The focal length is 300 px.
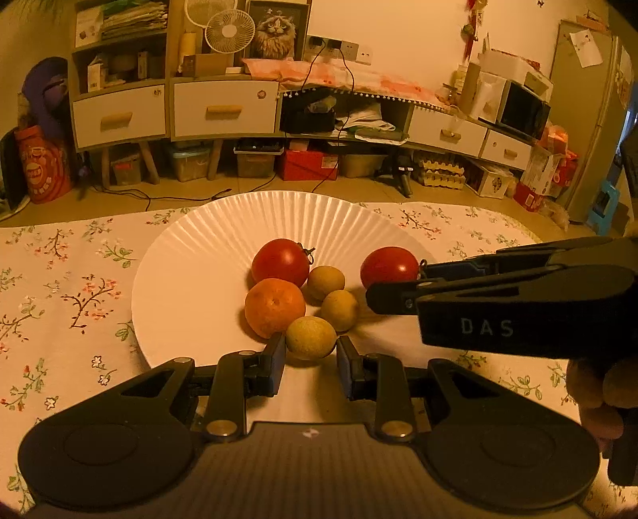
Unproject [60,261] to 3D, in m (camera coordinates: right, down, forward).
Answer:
(-0.235, -0.011, 0.206)

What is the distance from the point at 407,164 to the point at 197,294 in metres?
1.17

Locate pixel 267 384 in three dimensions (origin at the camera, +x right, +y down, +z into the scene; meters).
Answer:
(-0.015, 0.040, 0.102)

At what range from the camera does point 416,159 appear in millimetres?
1217

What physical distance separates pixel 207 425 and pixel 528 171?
195.8cm

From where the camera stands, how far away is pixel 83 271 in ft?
0.66

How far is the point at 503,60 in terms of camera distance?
942 mm

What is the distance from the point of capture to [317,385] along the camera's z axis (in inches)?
5.93

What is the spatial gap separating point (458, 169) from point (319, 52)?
2.832ft

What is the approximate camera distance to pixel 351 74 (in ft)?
3.04

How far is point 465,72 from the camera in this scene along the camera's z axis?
1.03 metres

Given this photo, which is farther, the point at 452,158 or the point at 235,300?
the point at 452,158

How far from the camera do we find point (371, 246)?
23.9 centimetres

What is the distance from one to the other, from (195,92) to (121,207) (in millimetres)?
463

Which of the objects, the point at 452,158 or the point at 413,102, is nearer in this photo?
the point at 413,102

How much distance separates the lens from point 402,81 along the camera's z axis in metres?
1.04

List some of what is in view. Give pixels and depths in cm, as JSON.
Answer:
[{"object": "orange", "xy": [274, 306], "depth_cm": 16.7}, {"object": "floral tablecloth", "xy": [60, 280], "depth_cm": 19.1}, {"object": "red tomato", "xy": [280, 262], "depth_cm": 19.6}]

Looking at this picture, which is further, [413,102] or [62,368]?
[413,102]
